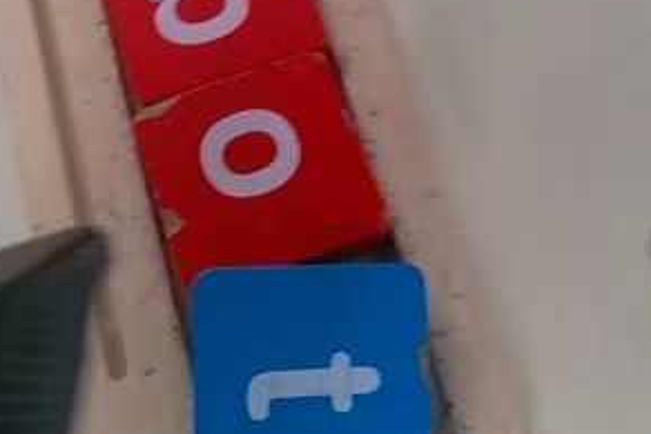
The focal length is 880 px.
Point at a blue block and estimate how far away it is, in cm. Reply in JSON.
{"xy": [311, 390], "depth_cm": 11.9}
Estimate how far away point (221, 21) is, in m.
0.145
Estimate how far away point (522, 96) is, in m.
0.142
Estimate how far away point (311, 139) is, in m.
0.137
